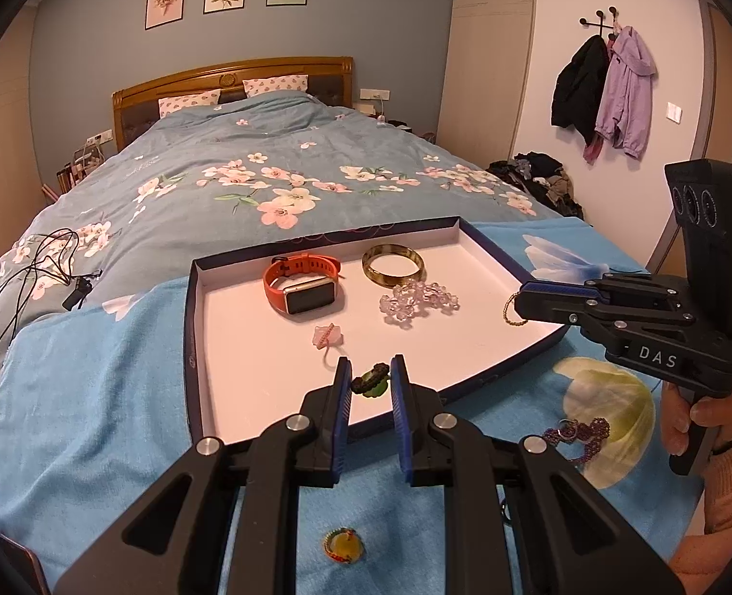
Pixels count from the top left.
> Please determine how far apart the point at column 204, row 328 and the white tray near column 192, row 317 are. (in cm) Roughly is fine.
2 centimetres.
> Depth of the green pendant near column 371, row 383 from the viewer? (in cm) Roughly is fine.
13 centimetres.
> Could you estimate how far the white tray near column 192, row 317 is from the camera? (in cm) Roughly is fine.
20 centimetres.
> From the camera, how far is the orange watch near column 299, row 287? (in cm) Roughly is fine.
23 centimetres.
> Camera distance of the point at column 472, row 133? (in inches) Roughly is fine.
77 inches.
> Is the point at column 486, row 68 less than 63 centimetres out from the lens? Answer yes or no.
No.
